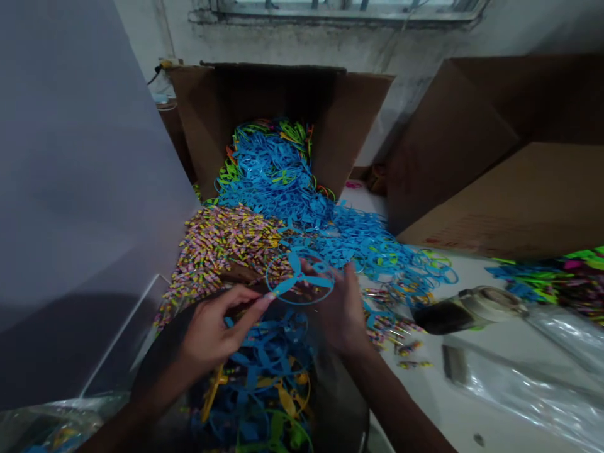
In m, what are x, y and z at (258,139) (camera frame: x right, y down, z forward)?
(-0.174, -0.461, 0.762)

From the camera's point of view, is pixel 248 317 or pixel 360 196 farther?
pixel 360 196

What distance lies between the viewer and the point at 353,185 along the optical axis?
1118 mm

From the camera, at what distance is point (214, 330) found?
0.653ft

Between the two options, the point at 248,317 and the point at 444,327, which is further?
the point at 444,327

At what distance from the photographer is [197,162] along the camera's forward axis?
0.57m

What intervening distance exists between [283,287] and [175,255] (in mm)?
373

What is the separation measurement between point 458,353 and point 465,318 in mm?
100

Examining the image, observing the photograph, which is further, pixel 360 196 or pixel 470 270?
pixel 360 196

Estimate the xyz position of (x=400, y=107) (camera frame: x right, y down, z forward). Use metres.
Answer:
(0.395, -0.662, 0.912)

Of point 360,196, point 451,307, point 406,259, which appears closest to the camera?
point 451,307

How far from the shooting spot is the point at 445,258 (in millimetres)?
756

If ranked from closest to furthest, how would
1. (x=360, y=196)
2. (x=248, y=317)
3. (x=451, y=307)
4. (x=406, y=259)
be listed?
1. (x=248, y=317)
2. (x=451, y=307)
3. (x=406, y=259)
4. (x=360, y=196)

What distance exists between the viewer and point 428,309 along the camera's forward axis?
507 mm

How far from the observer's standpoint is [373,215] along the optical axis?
0.91m

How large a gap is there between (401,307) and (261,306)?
1.450 feet

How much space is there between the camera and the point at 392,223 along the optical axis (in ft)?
2.77

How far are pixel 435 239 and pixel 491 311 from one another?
34.5 cm

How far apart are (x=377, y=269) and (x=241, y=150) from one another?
28.29 inches

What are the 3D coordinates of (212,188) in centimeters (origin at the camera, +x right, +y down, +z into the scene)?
(-34.0, -19.1, 70.1)

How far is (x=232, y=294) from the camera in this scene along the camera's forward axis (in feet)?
0.76

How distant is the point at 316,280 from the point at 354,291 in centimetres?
4.9

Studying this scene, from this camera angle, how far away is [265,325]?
378mm
